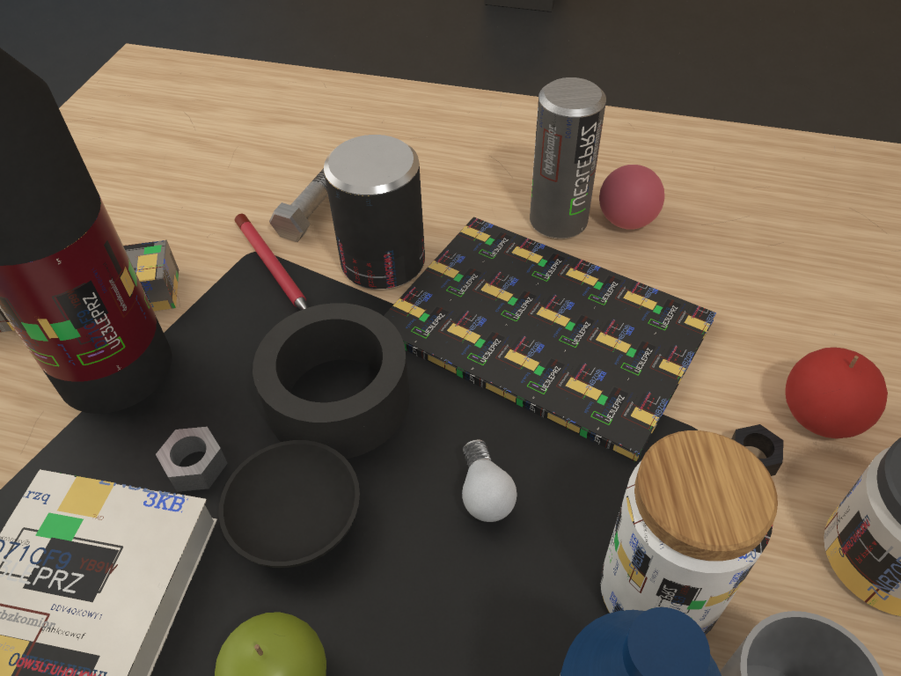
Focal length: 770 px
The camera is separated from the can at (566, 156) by 24.5 inches.
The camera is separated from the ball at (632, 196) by 26.0 inches.
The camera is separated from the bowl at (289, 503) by 20.6 inches.
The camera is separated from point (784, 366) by 23.5 inches.
